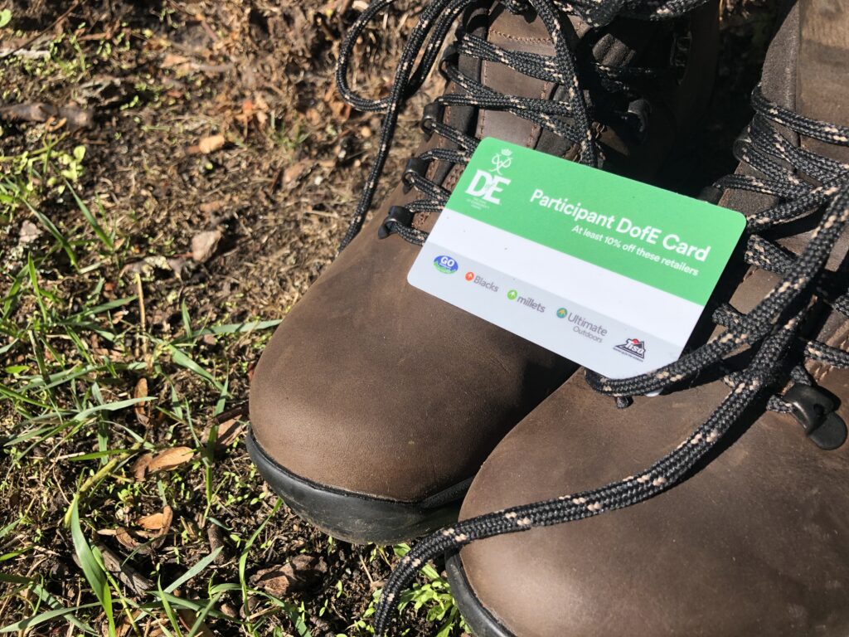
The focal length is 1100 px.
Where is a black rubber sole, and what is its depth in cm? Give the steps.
Pixel: (357, 506)
Opposite edges: (254, 464), (456, 520)
Size in pixels = √((456 - 254)² + (520 - 464)²) = 210 px
True size ≈ 6.9 cm
Depth = focal length × true size / size in pixels = 1100 × 6.9 / 210 = 36.1 cm
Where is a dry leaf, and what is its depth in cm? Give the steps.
Pixel: (290, 575)
Opposite edges: (254, 585), (326, 566)
Size in pixels = √((326 - 254)² + (585 - 566)²) = 74 px
True size ≈ 2.7 cm
Depth = focal length × true size / size in pixels = 1100 × 2.7 / 74 = 40.1 cm
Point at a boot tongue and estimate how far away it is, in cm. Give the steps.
Pixel: (513, 80)
Opposite edges: (507, 141), (518, 15)
Size in pixels = √((518 - 507)² + (141 - 15)²) = 126 px
True size ≈ 4.4 cm
Depth = focal length × true size / size in pixels = 1100 × 4.4 / 126 = 38.4 cm
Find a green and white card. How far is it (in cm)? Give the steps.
Pixel: (575, 257)
Opposite edges: (435, 226), (713, 288)
Size in pixels = √((713 - 435)² + (288 - 226)²) = 285 px
True size ≈ 8.9 cm
Depth = focal length × true size / size in pixels = 1100 × 8.9 / 285 = 34.4 cm
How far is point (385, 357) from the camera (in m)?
0.360
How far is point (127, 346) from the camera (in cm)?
47.7
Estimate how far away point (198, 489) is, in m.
0.427
